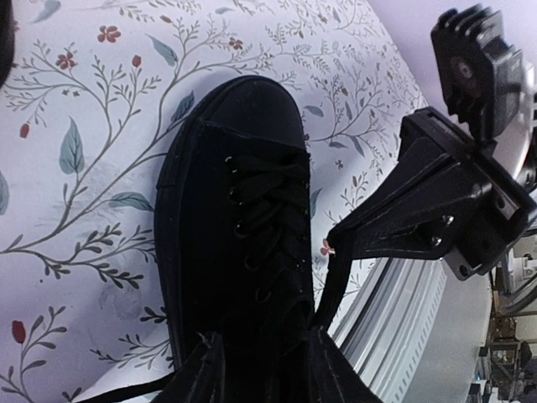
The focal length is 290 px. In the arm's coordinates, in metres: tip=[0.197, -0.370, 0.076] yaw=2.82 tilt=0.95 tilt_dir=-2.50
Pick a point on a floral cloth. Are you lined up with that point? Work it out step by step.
Floral cloth: at (109, 75)
Going straight down, the gripper lands at: (221, 329)
Offset right in the picture ~ -0.066 m
Offset up in the picture ~ 0.135 m
Picture right, in the arm's axes = (cos(yaw), sin(yaw)) = (cos(2.82), sin(2.82)) = (-0.949, 0.316)
Picture up, in the arm's axes = (-sin(yaw), cos(yaw)) = (-0.316, -0.949)
Move = offset right * picture right + offset up * picture up = -0.066 * (-0.949, 0.316) + 0.135 * (-0.316, -0.949) = (0.020, -0.149) m
Target = tip + move = (0.197, -0.370) + (0.020, -0.149) = (0.217, -0.519) m
Length of the move = sqrt(0.020**2 + (-0.149)**2) = 0.150 m
Lined up (within 0.02 m)? 0.150 >= 0.02, so no
